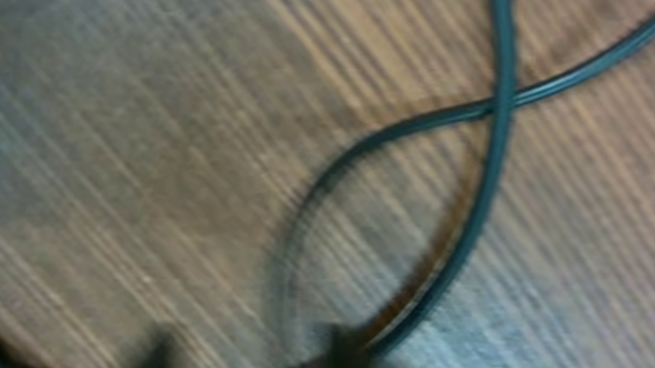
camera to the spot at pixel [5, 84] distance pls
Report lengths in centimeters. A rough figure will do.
11

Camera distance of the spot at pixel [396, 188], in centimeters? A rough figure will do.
12

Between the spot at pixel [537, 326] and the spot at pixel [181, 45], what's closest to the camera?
spot at pixel [181, 45]

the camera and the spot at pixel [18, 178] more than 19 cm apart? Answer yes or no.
no

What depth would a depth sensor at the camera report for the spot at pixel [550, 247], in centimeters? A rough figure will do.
13

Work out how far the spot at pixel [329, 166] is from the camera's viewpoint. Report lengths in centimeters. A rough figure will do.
12

